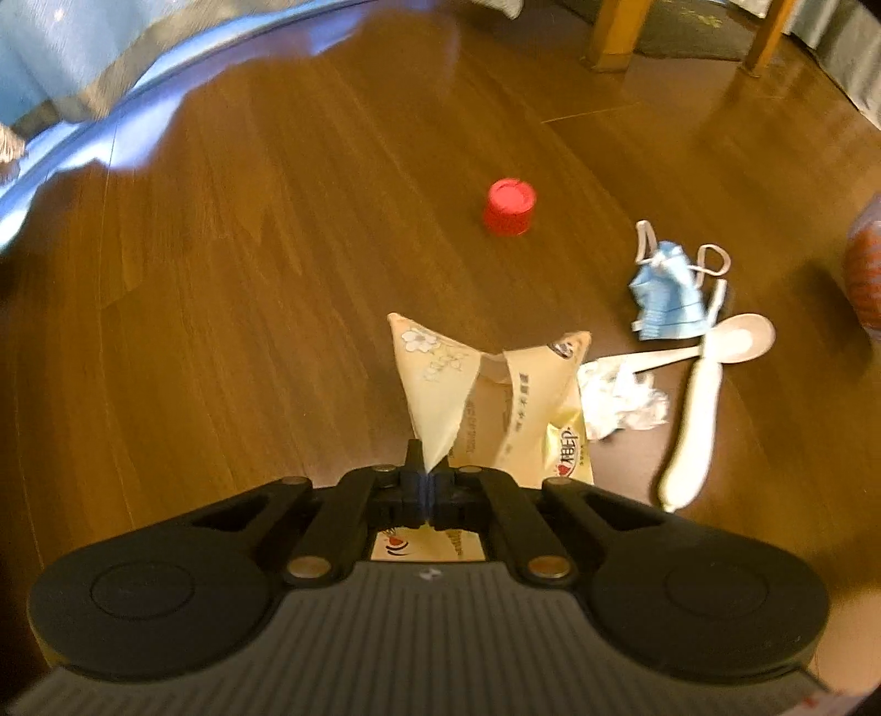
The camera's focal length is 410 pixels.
Q1. To centre the blue face mask in the frame, would a right or left pan of the camera help?
A1. Right.

Q2. Suppose the photo fades out column by column, beginning on the left. Is the blue face mask gone before the middle of the picture?
A2. No.

